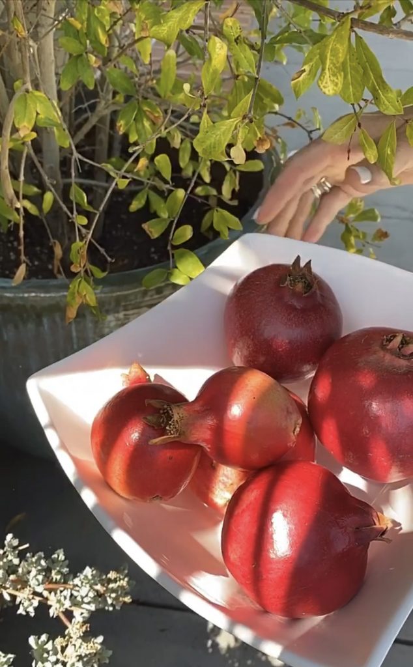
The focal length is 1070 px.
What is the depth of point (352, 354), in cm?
62.9
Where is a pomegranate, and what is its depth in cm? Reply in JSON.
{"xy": [299, 539], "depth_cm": 57.8}
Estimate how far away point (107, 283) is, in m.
0.85
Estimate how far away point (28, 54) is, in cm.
77.1
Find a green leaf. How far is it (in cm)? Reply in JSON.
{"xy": [377, 80], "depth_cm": 55.1}
